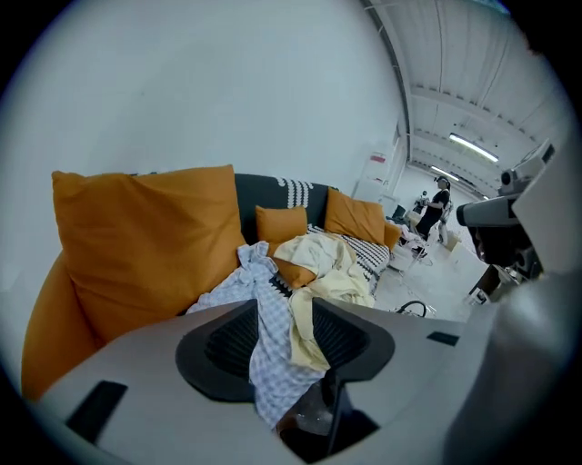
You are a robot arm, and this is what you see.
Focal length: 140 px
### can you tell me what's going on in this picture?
a black gripper is in front of some crumpled clothes by a sofa with cushions, in a big white room with someone standing in the background.

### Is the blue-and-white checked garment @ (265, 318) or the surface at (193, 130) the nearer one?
blue-and-white checked garment @ (265, 318)

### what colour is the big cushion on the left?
it's a burnt orange or mustard colour.

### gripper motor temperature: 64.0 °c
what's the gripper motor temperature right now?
64.0 °c

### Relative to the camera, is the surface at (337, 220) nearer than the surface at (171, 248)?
No

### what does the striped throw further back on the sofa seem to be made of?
it looks like it's made of woven fabric.

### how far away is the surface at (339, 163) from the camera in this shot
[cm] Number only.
104.6

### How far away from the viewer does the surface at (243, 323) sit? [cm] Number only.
7.6

